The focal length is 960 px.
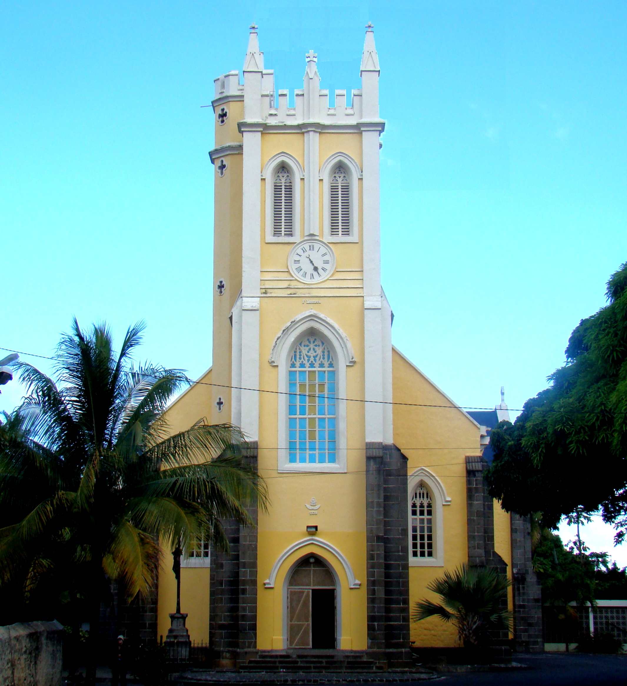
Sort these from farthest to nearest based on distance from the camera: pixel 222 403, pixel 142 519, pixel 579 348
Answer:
pixel 222 403 → pixel 579 348 → pixel 142 519

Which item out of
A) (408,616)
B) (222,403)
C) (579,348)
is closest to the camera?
(579,348)

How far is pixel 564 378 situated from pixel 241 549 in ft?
36.4

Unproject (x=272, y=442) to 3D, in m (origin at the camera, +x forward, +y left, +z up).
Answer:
(28.83, 1.23, -2.98)

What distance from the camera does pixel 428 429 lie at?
110ft

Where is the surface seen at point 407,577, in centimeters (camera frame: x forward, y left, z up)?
(2727, -266, -666)

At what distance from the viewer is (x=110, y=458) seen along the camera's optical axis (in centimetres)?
1889

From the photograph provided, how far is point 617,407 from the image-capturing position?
60.2 feet

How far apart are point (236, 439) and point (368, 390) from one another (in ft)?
26.6

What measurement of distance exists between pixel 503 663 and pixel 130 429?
51.2ft

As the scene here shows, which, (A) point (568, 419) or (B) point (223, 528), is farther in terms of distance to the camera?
(B) point (223, 528)

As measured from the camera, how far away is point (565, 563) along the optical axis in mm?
45562

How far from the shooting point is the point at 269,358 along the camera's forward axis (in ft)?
96.5

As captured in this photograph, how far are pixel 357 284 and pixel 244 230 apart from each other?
396cm

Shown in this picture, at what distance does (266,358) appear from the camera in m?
29.5

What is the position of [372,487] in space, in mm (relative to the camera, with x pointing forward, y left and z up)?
(27766, -1711, -4189)

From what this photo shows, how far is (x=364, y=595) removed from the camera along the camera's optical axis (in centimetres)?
2761

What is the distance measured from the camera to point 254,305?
29.8 metres

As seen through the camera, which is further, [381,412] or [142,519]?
[381,412]

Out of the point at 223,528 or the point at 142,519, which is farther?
the point at 223,528

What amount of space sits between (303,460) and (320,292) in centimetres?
526

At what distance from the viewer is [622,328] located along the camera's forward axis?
19.5m

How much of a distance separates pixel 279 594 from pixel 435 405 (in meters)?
9.38
